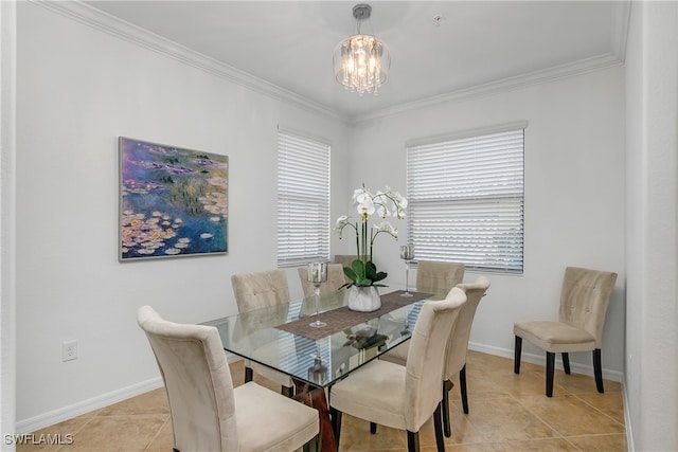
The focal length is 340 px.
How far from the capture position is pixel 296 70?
3227mm

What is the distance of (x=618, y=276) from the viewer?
2863 mm

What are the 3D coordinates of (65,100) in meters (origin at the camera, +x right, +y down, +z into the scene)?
(-1.82, -0.84, 2.24)

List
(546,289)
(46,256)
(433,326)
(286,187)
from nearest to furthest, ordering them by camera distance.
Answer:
(433,326) → (46,256) → (546,289) → (286,187)

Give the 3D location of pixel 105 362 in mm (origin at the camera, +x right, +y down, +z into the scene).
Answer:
(-1686, 986, 2436)

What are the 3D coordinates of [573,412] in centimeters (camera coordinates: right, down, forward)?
(165, 131, 238)

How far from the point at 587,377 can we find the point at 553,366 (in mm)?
664

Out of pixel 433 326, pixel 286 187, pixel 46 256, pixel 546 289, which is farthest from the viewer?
pixel 286 187

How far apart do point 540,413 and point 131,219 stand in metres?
3.26

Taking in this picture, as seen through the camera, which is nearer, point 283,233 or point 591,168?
point 591,168

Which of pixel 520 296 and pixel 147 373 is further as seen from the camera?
pixel 520 296

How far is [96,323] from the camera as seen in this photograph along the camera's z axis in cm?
239

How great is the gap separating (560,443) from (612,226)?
190cm

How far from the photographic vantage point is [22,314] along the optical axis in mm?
2066

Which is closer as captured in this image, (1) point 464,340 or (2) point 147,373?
(1) point 464,340

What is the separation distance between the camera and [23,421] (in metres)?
2.05

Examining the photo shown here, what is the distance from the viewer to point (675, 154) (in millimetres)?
1392

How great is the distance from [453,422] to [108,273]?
8.64 ft

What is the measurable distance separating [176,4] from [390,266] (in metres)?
3.32

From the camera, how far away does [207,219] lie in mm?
2998

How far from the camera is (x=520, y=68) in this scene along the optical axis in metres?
3.17

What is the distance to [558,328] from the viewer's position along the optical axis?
2.78 meters

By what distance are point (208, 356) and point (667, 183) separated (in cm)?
194
